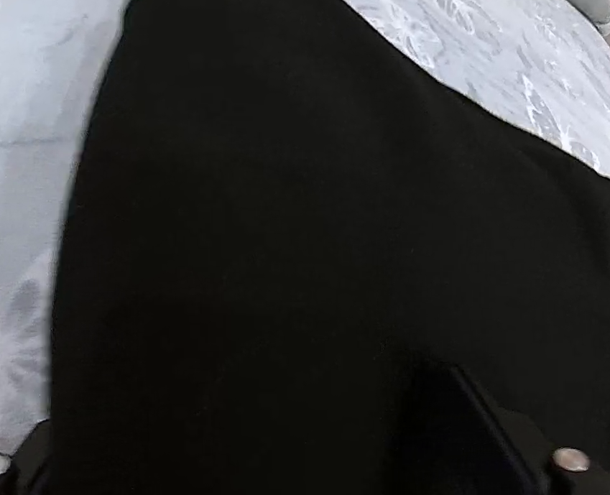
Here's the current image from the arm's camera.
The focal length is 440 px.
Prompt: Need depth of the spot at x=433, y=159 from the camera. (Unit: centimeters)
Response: Roughly 17.0 cm.

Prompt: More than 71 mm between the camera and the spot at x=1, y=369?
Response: yes

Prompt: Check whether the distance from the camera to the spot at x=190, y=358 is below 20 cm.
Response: yes

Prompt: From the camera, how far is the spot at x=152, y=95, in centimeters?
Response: I'd say 12.7 cm.

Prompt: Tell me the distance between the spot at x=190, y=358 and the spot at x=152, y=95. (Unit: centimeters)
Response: approx 8.1 cm

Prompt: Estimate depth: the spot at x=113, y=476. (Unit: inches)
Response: About 3.0 in.

